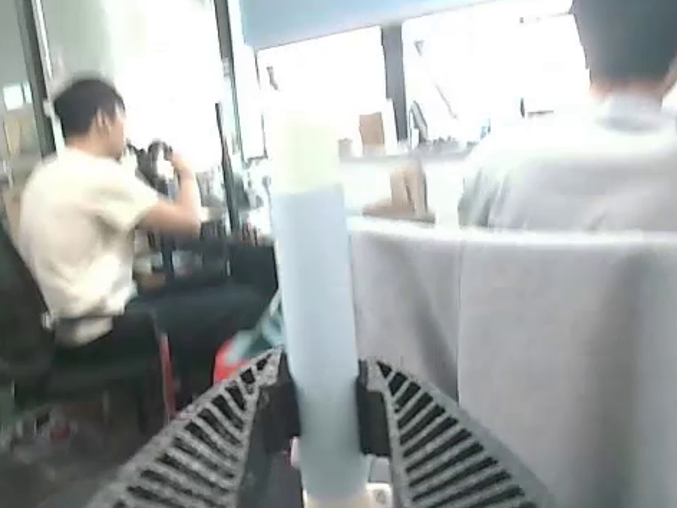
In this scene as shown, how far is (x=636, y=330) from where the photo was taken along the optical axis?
2.034ft

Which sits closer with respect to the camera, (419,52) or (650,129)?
(650,129)

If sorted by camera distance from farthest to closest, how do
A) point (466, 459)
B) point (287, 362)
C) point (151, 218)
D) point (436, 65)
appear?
1. point (436, 65)
2. point (151, 218)
3. point (287, 362)
4. point (466, 459)

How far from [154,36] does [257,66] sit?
574mm

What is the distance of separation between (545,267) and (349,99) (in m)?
2.614

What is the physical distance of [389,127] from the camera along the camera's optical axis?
9.875ft

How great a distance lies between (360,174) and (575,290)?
243.2 centimetres

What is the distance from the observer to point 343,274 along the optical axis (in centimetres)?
12.6

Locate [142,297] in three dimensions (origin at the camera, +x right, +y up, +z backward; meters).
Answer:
(-0.678, -0.152, -2.292)

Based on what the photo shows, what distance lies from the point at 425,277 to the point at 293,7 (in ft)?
9.154

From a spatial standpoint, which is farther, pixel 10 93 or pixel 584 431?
pixel 10 93

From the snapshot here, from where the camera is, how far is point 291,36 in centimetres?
327.5

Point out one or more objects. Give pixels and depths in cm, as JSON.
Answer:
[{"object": "white-capped stick", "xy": [314, 336], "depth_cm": 12.6}]

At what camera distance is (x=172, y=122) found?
3.559m

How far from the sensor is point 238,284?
248.6 centimetres

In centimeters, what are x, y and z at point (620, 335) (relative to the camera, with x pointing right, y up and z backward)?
(27.6, -7.9, -62.6)

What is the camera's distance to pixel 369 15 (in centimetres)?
298.7

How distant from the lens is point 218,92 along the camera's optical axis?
3.566 m
